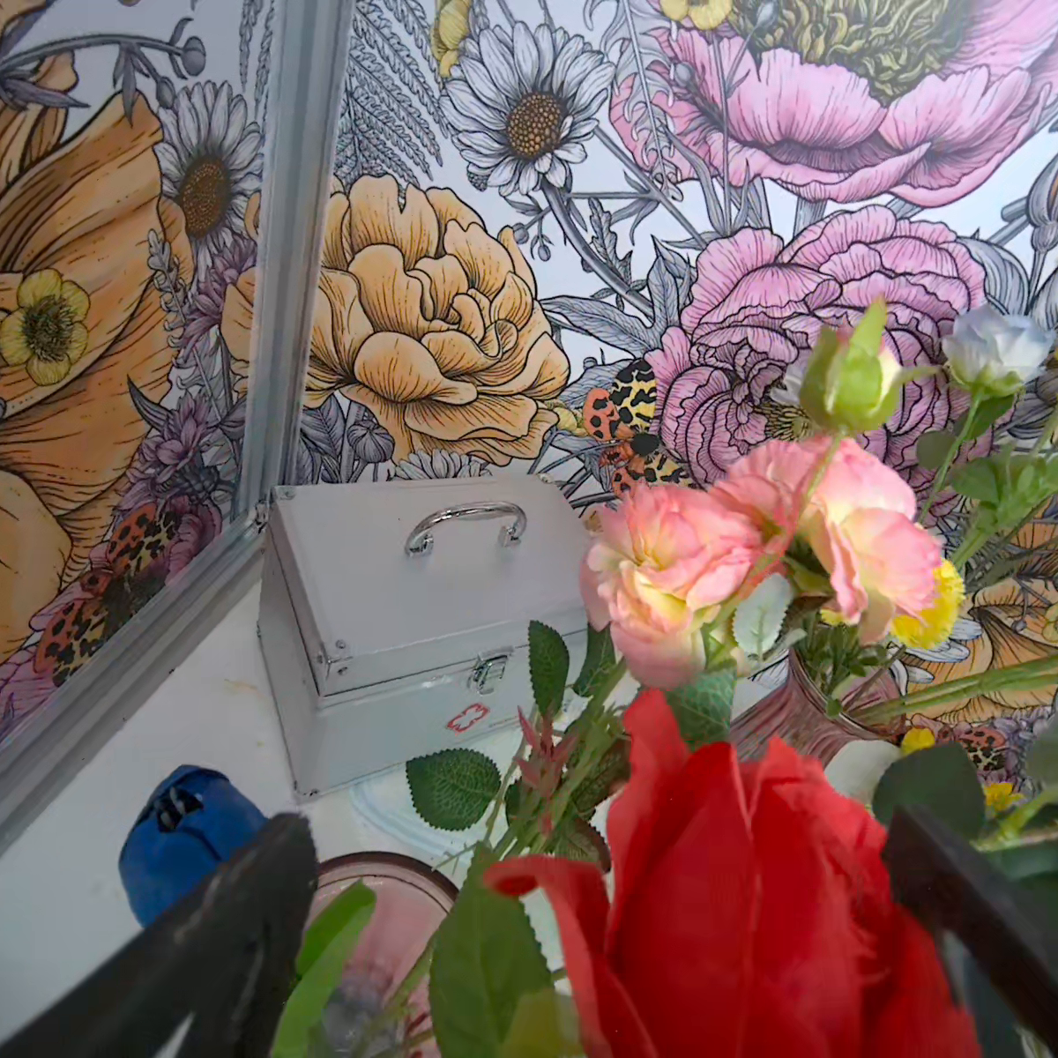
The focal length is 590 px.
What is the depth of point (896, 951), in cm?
9.1
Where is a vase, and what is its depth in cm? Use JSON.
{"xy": [792, 718], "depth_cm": 46.6}
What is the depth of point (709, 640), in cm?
18.4
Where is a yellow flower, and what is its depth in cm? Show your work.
Pixel: (39, 336)
Opposite edges: (20, 364), (74, 283)
Apparent size = √((74 − 20)² + (364 − 283)²) = 97 px
Physical size ≈ 5.2 cm
Depth = focal length × physical size ÷ apparent size = 590 × 5.2 ÷ 97 = 31.6 cm
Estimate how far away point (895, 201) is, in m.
0.471
